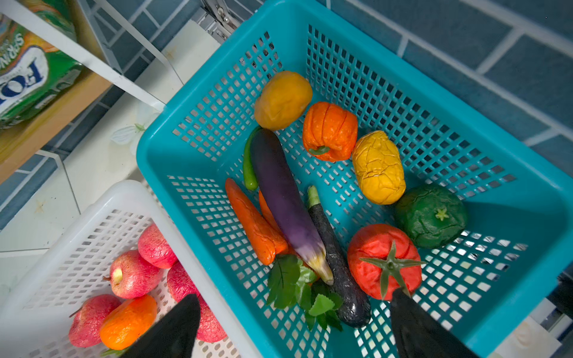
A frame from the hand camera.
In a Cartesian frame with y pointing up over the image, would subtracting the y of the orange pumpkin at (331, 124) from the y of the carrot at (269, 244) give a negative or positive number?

negative

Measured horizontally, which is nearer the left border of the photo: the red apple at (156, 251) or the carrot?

the red apple

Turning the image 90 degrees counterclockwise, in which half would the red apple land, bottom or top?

bottom

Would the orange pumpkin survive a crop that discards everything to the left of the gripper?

yes

